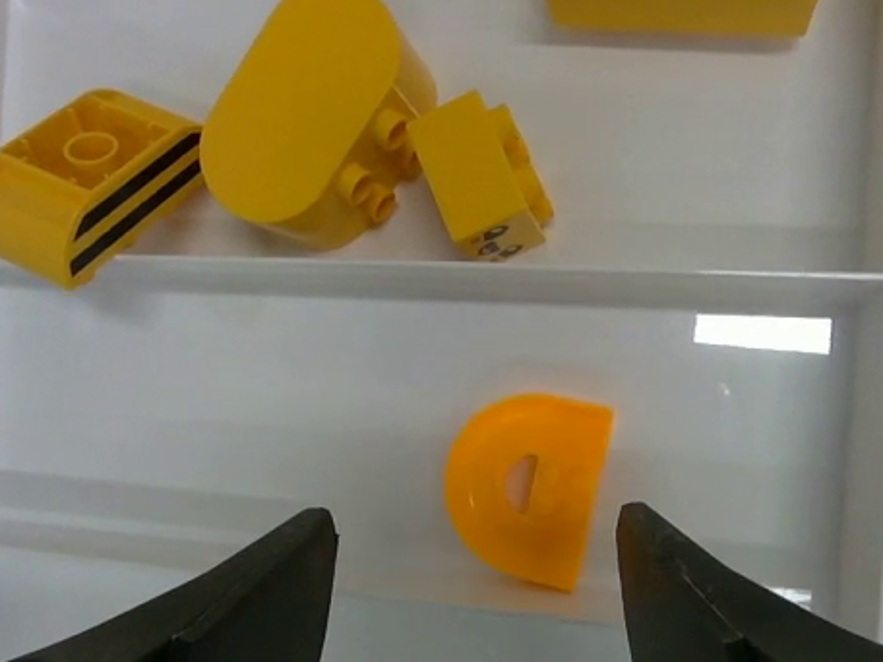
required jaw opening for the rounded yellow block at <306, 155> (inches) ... 2
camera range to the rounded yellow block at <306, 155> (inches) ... 7
